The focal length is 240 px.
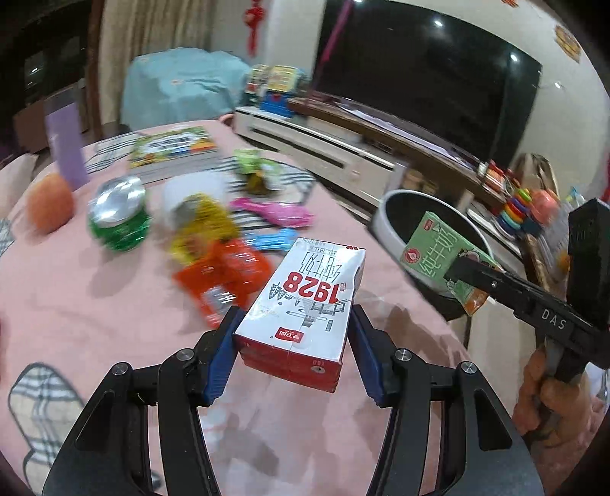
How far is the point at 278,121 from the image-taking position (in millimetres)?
1268

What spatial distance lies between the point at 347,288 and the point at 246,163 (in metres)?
0.289

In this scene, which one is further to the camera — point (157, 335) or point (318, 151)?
point (318, 151)

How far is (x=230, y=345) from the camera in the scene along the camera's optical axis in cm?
9.4

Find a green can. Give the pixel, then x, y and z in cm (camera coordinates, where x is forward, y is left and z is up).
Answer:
(118, 217), at (17.1, 16.0, 3.0)

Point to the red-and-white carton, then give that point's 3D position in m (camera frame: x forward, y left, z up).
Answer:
(305, 301), at (0.110, -0.006, -0.024)

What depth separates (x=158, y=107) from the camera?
47.16 inches

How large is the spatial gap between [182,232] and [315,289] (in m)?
0.143

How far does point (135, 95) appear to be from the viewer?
127.1 cm

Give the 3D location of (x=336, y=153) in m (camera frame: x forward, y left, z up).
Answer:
(1.143, -0.222, 0.510)

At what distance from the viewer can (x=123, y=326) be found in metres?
0.160

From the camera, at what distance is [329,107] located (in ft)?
3.693

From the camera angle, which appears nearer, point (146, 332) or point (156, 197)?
point (146, 332)

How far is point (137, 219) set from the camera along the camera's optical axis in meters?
0.208

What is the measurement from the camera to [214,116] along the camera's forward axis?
1394 mm

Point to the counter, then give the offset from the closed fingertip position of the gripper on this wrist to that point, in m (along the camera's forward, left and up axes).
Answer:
[95, 304], offset (0.035, 0.194, -0.018)

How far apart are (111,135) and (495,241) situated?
2.927 meters

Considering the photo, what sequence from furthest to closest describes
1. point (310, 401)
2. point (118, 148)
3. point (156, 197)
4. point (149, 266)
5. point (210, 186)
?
1. point (118, 148)
2. point (156, 197)
3. point (210, 186)
4. point (149, 266)
5. point (310, 401)

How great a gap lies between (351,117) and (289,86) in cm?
51.9

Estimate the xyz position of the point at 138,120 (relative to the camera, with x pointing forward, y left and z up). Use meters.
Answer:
(1.354, 1.236, 1.038)
